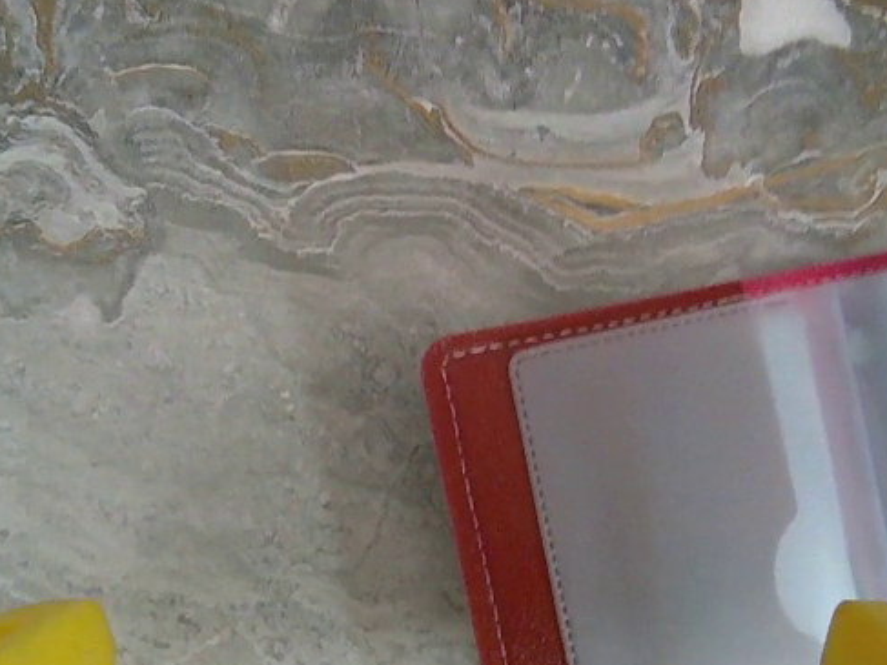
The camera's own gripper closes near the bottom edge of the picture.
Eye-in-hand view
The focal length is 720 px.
Give the depth of the red card holder @ x=478, y=427 relative to the camera. Use cm. Answer in a sentence.
The red card holder @ x=478, y=427 sits about 12.3 cm away.
Need to align with the red card holder @ x=478, y=427: what's my horizontal and vertical correction, in cm? Reply in plain English.
0.2 cm to the right and 1.0 cm up, then it's aligned.
